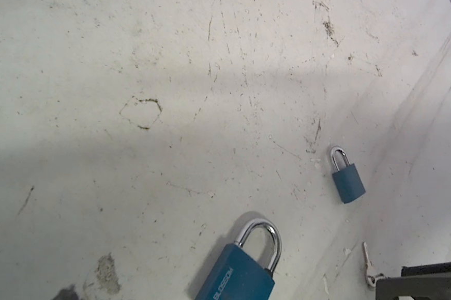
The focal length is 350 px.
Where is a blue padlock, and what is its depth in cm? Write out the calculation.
Position in the image: (236, 292)
Edge pixels: (217, 259), (272, 291)
Size in the image = √((272 − 217)² + (291 − 259)²) = 64 px
Real size ≈ 3.7 cm
Depth = focal length × real size / size in the image = 350 × 3.7 / 64 = 20.2 cm
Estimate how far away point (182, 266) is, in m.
0.194
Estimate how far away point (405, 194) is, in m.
0.335
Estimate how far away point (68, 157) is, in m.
0.180
